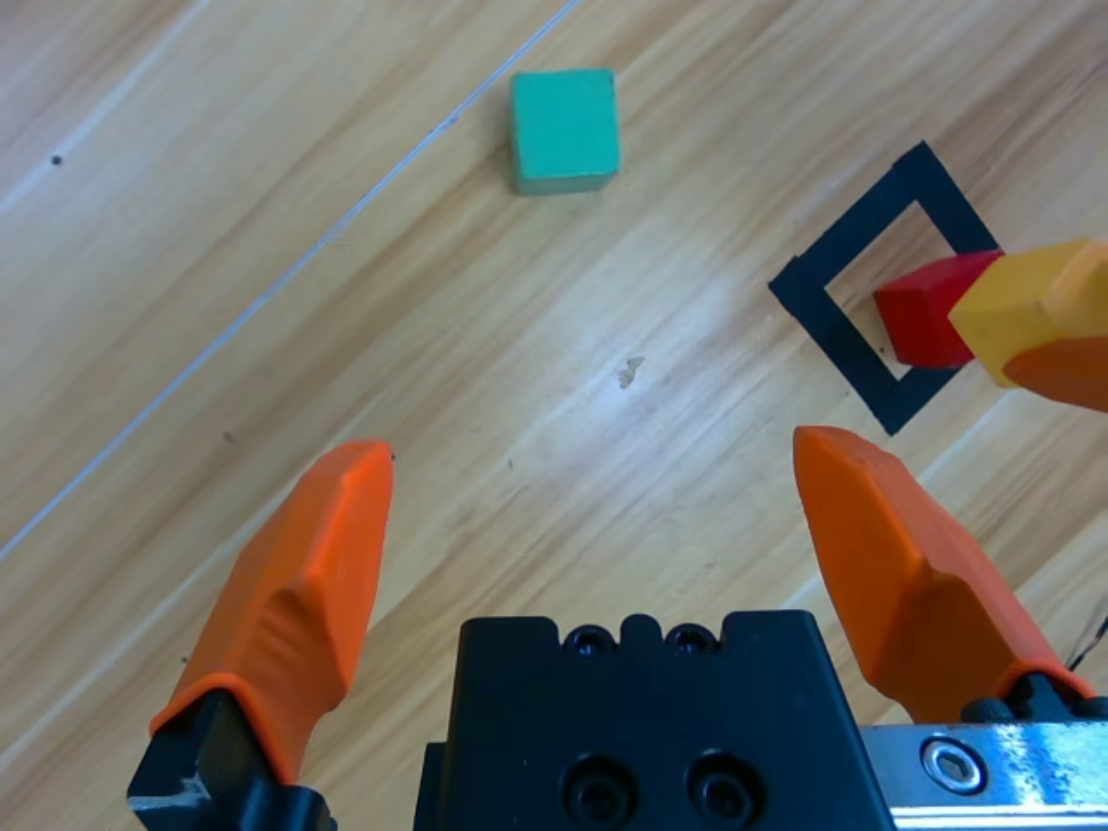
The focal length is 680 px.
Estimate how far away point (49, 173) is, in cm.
28.4
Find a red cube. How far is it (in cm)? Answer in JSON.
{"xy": [927, 315], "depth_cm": 30.0}
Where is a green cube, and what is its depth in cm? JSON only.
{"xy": [565, 128], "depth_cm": 26.7}
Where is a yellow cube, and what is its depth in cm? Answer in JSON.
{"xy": [1036, 303], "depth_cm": 23.8}
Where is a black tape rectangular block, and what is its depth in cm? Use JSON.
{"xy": [830, 312], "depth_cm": 33.2}
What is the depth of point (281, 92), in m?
0.289
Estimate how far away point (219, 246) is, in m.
0.296
